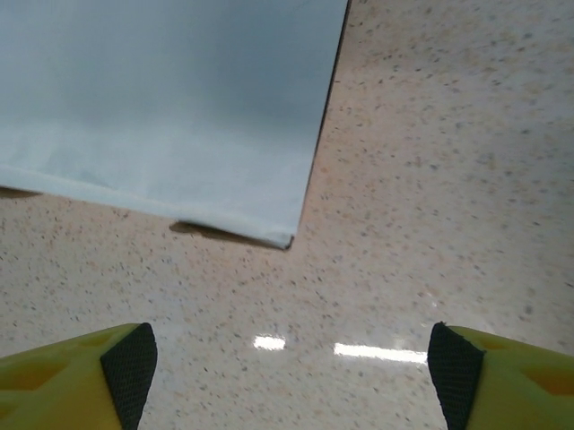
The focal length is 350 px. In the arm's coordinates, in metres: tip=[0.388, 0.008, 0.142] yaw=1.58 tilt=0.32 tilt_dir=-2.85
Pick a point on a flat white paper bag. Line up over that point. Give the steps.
Flat white paper bag: pixel (162, 99)
Going straight down, the gripper lands at: (312, 236)
Offset right in the picture ≈ -0.065 m
Offset up in the picture ≈ 0.075 m
Picture right, in the arm's axes = (cos(yaw), sin(yaw)) = (cos(1.58), sin(1.58)) = (-0.009, 1.000)
Picture up, in the arm's axes = (-sin(yaw), cos(yaw)) = (-1.000, -0.009)
Move = offset right × picture right + offset up × picture up = -0.065 × (-0.009, 1.000) + 0.075 × (-1.000, -0.009) = (-0.074, -0.066) m
Target = tip + move = (0.388, 0.008) + (-0.074, -0.066) = (0.314, -0.058) m
Length of the move = √((-0.074)² + (-0.066)²) = 0.099 m
Lined up to begin with (within 0.02 m)? 0.099 ≥ 0.02, so no
